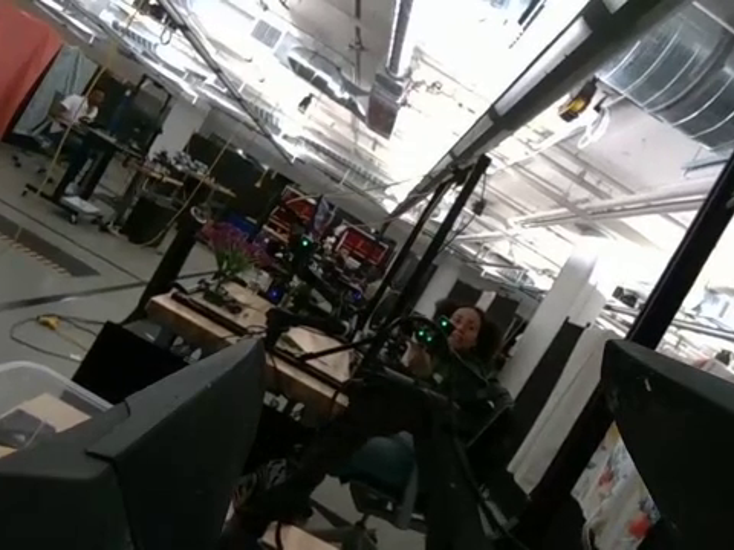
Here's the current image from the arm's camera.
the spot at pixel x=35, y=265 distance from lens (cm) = 358
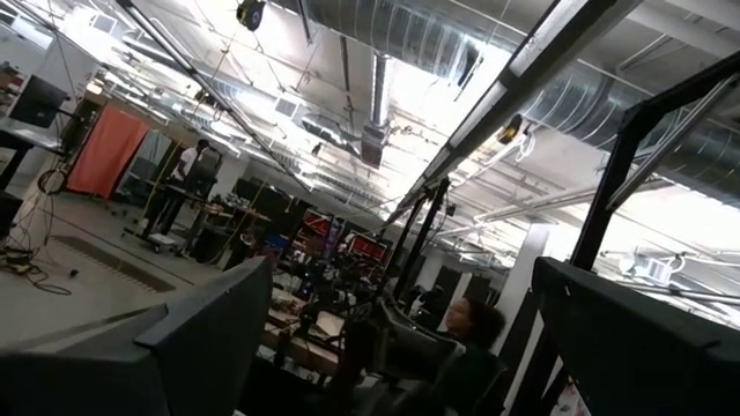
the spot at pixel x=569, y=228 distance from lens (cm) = 473
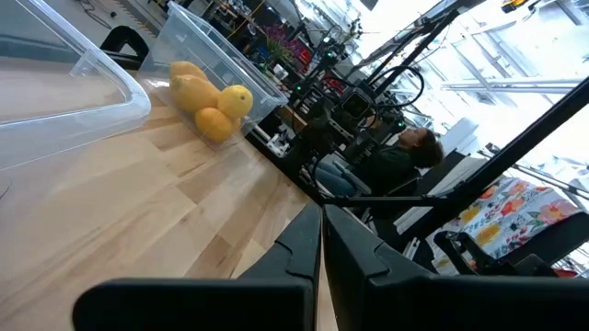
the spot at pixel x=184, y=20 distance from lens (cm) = 49
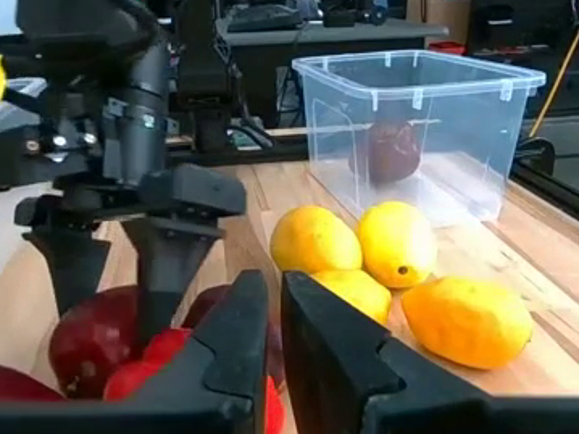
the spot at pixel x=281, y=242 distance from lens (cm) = 43
